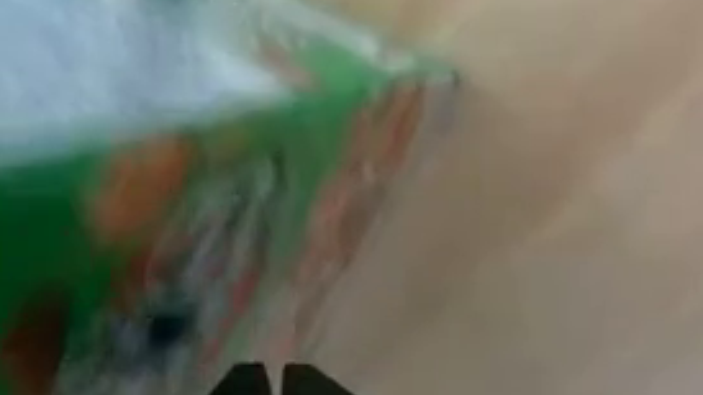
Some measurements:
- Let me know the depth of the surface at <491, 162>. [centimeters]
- 14.3cm
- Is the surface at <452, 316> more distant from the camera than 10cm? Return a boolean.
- true
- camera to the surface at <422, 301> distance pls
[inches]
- 6.0in
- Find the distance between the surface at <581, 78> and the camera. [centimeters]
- 13.6cm
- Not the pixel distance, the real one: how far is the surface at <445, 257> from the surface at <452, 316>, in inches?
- 0.4in
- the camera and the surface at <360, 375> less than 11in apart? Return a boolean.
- true
